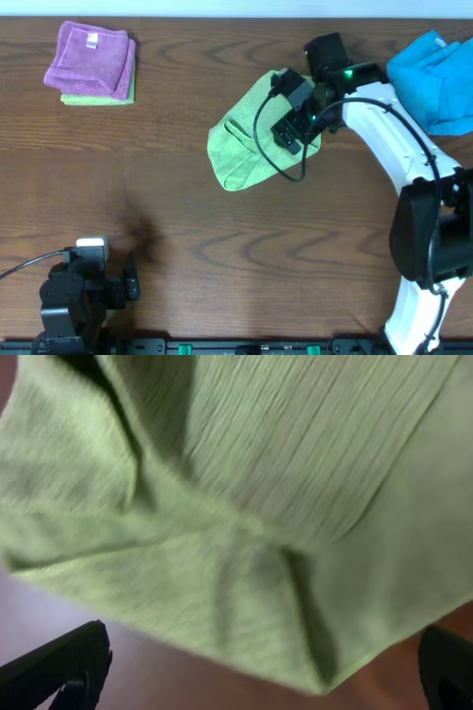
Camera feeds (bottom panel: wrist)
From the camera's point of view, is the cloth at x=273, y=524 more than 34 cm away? nope
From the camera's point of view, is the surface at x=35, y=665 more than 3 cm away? yep
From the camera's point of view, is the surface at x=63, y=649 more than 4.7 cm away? yep
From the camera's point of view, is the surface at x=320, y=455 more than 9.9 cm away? yep
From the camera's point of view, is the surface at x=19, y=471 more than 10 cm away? yep
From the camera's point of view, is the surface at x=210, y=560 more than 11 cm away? yep
